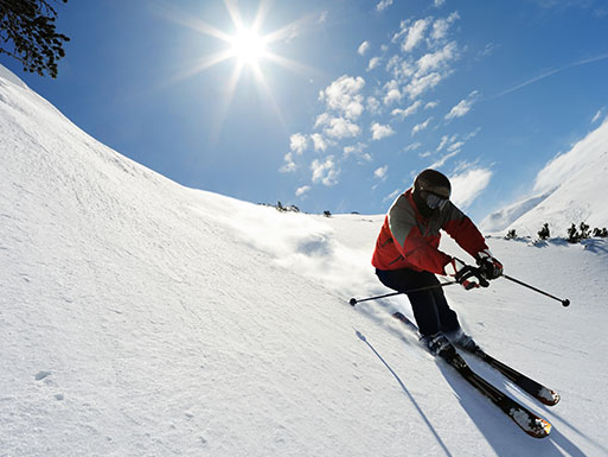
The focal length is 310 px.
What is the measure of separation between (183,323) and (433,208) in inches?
110

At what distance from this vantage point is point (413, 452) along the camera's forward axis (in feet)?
4.89

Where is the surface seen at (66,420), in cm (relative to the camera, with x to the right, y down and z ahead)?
(-68, 55, 89)

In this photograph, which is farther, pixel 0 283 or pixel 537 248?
pixel 537 248

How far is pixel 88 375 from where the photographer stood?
1072 mm

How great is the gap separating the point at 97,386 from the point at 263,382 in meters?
0.71

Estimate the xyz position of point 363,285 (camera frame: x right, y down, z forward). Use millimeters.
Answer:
(845, 819, 4531)

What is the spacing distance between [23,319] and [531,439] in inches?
108

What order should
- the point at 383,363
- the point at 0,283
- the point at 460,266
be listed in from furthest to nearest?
1. the point at 460,266
2. the point at 383,363
3. the point at 0,283

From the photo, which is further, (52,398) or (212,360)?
(212,360)

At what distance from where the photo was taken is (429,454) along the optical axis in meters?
1.53

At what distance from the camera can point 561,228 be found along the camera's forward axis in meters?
54.3

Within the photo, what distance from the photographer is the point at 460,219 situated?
12.2 feet

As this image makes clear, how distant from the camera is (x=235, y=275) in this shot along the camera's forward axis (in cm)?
285

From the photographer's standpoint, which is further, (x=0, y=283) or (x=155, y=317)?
(x=155, y=317)

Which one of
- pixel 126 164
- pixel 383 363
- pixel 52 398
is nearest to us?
pixel 52 398

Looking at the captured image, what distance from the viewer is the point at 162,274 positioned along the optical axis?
6.83ft

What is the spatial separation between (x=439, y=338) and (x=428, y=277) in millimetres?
731

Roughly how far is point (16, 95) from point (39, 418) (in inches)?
199

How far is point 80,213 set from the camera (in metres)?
2.18

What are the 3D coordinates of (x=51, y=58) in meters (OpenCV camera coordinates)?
(-5.34, -3.57, 6.59)

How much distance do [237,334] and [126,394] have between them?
79cm

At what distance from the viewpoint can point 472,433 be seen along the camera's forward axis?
1805 mm
